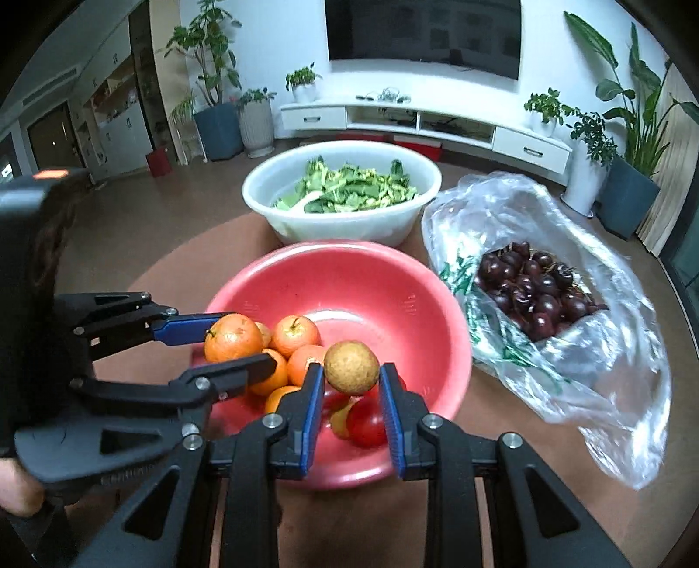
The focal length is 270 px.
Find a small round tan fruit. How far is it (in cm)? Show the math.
Location: (350, 363)
Edges: (324, 368), (379, 368)
Apparent span = 379 − 324 = 55 px
Physical span ≈ 2.5 cm
Depth = focal length × physical span / apparent span = 270 × 2.5 / 55 = 12.3 cm
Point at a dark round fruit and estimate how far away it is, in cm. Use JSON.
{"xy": [540, 257], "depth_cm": 26.7}
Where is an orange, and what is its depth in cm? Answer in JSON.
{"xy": [304, 355], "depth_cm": 18.6}
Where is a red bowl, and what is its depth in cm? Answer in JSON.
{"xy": [367, 292], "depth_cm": 24.1}
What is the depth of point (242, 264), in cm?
31.1
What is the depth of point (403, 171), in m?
0.34
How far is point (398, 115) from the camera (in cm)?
157.0
